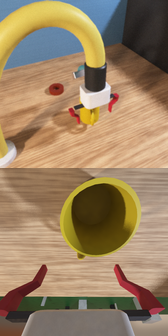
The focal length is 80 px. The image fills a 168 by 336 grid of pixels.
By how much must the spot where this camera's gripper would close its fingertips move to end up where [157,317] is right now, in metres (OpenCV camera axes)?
(1.658, 1.453, 1.702)

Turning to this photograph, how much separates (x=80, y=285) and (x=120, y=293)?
0.204m

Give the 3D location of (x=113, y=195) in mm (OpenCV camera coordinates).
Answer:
(40, -76, 110)

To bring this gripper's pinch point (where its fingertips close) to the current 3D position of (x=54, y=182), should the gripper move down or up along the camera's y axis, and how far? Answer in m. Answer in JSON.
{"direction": "up", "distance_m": 0.132}

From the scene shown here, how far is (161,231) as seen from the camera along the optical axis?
18.0 cm

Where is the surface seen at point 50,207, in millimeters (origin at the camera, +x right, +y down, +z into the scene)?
(-62, -81, 150)

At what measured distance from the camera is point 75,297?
2455 mm

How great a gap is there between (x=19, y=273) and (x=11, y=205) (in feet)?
0.740

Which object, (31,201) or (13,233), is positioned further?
(13,233)

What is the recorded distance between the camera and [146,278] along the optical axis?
11.99 inches

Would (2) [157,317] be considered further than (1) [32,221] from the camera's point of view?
Yes

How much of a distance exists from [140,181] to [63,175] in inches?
4.57

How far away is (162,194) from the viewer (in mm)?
137

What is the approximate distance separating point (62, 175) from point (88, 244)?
0.110 meters

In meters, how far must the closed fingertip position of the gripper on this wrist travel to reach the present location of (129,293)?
0.381

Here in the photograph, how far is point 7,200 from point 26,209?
3.0 cm

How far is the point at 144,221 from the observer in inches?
6.54

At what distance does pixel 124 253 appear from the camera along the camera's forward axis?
0.223 m

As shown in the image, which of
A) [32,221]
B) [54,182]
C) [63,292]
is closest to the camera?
[54,182]

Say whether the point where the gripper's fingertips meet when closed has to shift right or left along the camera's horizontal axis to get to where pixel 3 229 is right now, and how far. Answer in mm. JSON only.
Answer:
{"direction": "left", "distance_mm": 170}

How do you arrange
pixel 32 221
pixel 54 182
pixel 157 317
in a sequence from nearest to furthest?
1. pixel 54 182
2. pixel 32 221
3. pixel 157 317

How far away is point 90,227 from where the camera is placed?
15.5 cm

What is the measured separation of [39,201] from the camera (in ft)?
0.471

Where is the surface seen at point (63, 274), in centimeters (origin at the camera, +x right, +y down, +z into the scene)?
(-7.3, 8.1, 28.9)

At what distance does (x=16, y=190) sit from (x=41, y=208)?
0.042 meters

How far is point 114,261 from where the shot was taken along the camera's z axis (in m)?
0.242

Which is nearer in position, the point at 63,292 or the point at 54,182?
the point at 54,182
